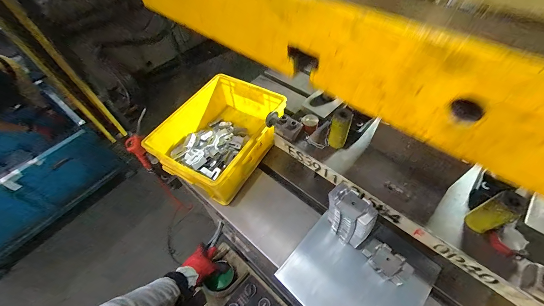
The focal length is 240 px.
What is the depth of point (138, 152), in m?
0.749
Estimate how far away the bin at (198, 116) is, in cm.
70.9
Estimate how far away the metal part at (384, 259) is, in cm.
51.4
